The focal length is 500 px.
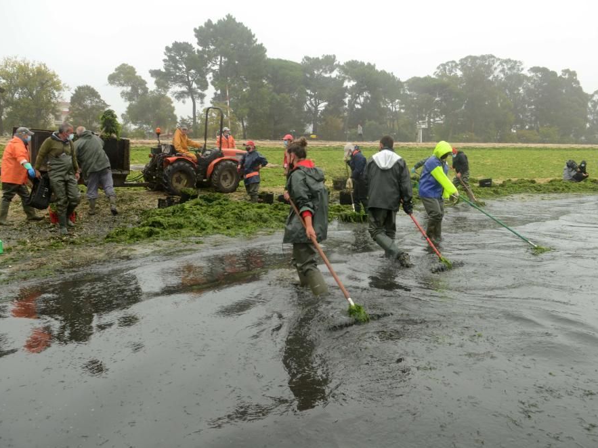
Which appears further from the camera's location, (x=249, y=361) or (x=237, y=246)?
(x=237, y=246)

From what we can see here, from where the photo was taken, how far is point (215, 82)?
2143 inches

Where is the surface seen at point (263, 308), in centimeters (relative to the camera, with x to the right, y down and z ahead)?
(-40, 95, 562)

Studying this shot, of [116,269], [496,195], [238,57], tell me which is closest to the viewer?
[116,269]

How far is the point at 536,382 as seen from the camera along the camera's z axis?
12.9ft

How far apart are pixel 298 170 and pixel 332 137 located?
53904mm

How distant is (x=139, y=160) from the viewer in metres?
22.8

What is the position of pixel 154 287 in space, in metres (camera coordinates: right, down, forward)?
(-1.84, 0.81, 6.40)

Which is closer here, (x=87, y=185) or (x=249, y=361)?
(x=249, y=361)

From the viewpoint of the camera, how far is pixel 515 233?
28.7 feet

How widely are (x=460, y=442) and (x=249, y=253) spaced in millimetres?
5490

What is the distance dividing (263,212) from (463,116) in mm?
71763

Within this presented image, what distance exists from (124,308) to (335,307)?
237cm

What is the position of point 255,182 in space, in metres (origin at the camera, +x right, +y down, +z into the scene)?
(-1.09, -1.05, 12.55)

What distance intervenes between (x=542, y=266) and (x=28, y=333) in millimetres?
6681

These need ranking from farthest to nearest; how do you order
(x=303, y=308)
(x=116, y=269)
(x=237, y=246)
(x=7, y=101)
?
(x=7, y=101) → (x=237, y=246) → (x=116, y=269) → (x=303, y=308)

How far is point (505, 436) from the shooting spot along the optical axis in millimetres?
3248

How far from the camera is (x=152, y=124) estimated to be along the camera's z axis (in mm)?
56336

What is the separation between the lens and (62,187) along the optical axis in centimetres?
912

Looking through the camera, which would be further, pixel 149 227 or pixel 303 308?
pixel 149 227

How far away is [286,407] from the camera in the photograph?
3.61m

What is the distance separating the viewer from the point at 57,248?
8.26m

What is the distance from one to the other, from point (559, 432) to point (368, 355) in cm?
158
